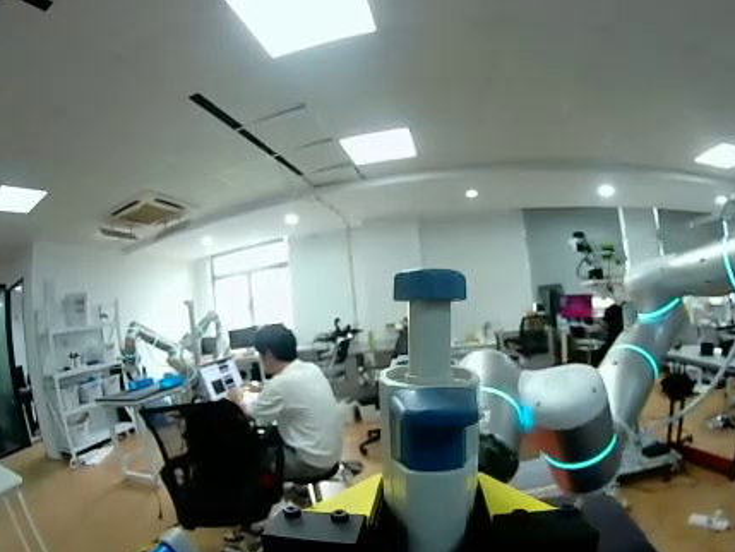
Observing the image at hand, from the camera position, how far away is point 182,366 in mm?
2483

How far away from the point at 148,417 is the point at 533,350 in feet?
14.953

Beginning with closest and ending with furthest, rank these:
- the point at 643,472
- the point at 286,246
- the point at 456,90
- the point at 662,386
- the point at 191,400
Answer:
the point at 643,472 < the point at 456,90 < the point at 191,400 < the point at 662,386 < the point at 286,246

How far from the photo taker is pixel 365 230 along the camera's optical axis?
17.940 feet

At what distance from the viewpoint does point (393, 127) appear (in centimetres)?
283.9

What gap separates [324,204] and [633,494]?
13.689ft

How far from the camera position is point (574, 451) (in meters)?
0.329

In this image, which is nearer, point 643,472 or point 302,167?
point 643,472

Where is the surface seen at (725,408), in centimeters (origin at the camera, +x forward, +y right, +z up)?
(195.6, 328.3, -107.0)

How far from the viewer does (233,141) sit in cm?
267.9

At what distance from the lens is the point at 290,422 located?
1.709 metres

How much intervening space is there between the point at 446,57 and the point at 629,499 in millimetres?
2805

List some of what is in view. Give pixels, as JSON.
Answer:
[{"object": "white-and-blue plastic pipette", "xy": [427, 513]}]

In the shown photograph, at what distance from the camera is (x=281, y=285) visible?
5.716m

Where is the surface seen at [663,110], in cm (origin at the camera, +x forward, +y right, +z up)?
(199.3, 224.6, 150.6)

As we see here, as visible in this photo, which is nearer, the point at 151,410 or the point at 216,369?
the point at 151,410

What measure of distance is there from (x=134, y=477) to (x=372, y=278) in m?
4.064

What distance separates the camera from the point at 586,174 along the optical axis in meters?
3.457
